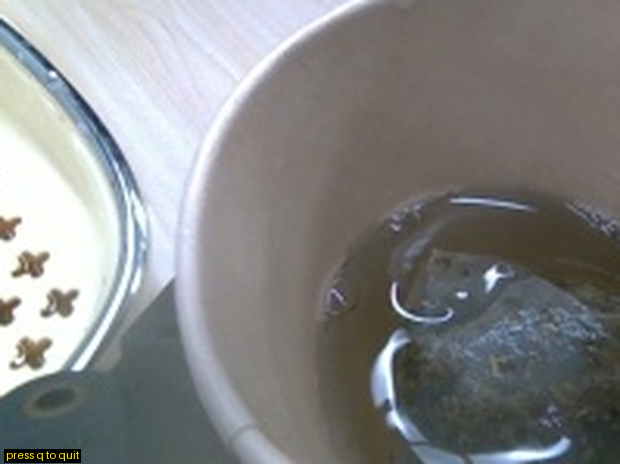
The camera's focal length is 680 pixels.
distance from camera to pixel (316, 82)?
around 9.0cm
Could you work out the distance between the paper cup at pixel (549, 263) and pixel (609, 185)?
around 1.7cm
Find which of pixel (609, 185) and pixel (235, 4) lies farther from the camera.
pixel (235, 4)
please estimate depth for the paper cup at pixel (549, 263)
around 11.7cm
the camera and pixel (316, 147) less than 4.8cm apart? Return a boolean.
false
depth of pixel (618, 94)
around 9.4cm
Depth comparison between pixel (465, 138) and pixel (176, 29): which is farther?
pixel (176, 29)
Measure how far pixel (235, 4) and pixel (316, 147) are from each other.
around 30.2cm
